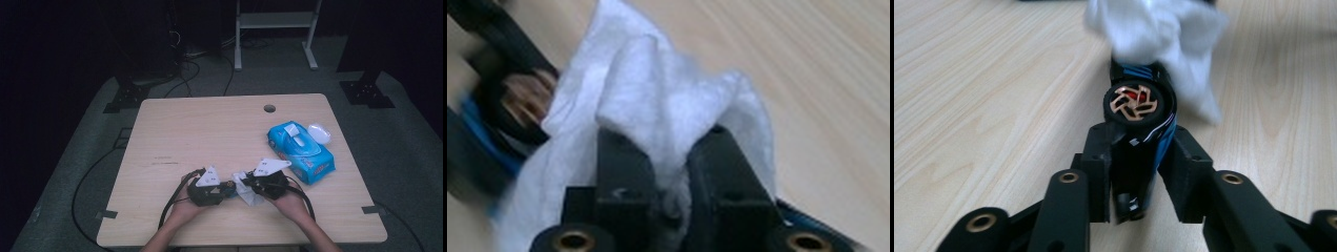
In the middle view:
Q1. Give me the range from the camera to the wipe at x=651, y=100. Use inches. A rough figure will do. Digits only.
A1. 3

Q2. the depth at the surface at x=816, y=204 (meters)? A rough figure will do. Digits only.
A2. 0.20

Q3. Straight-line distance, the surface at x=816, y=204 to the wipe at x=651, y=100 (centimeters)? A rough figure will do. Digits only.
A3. 13

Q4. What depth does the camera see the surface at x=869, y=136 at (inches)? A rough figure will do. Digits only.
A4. 9

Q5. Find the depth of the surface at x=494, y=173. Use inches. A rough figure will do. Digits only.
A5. 5

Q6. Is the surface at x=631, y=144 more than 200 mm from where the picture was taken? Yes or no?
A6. No

